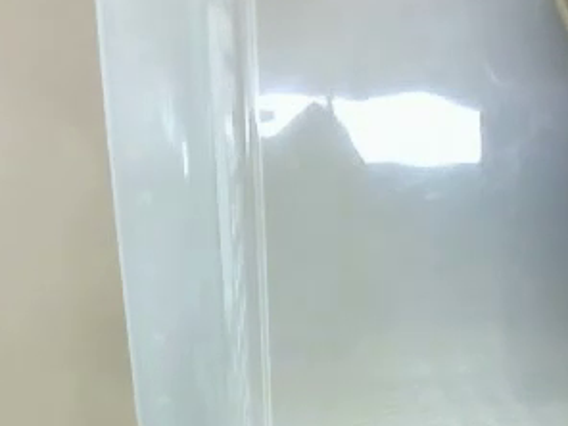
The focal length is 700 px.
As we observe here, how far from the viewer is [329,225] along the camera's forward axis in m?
0.21

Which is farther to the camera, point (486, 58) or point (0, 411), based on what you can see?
point (0, 411)

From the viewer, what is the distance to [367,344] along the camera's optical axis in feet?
0.72

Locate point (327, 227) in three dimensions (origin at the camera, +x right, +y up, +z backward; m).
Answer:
(0.013, -0.004, -0.213)

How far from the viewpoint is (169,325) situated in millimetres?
94

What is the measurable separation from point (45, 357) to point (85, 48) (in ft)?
0.37

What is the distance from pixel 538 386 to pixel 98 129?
16.7cm

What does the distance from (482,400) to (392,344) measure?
0.04 m

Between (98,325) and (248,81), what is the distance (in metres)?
0.10

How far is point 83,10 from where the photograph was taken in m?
0.21

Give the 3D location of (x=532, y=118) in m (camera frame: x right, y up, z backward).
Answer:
(0.077, 0.030, -0.205)

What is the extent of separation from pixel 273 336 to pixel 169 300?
5.19 inches

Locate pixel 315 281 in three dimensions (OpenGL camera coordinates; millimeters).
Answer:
(10, -21, -217)

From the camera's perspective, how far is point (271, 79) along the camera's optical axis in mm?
205

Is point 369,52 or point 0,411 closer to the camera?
point 369,52

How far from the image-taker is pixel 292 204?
0.21 metres

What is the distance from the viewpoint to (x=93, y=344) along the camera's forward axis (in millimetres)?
236

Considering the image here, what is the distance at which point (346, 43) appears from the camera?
0.660ft

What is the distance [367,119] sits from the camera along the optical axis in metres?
0.21
